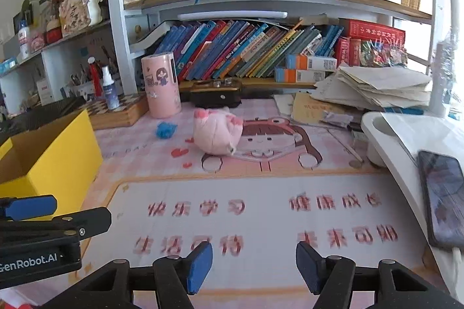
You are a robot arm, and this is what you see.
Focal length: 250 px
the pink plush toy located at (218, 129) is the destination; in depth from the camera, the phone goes farther
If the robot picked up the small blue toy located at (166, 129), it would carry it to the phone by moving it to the right in the frame.
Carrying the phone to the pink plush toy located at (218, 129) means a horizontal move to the left in the frame.
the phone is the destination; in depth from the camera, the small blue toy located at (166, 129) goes closer
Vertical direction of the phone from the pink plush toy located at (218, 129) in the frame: down
